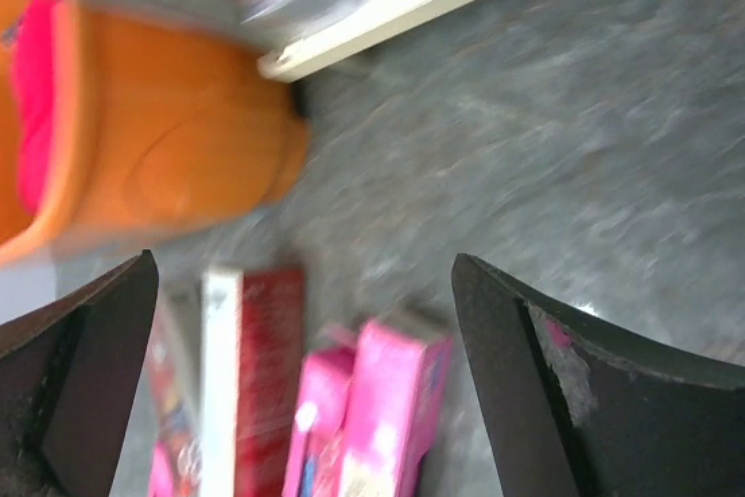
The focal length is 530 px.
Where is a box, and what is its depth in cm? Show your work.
Location: (402, 352)
Edges: (347, 409), (437, 422)
Apparent size = √((437 − 347)² + (422 − 409)²) = 91 px
Actual size ≈ 4.8 cm
Distance = focal length × actual size / apparent size = 530 × 4.8 / 91 = 28.0 cm
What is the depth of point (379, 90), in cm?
32.4
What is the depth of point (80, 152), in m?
0.25
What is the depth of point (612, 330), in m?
0.09
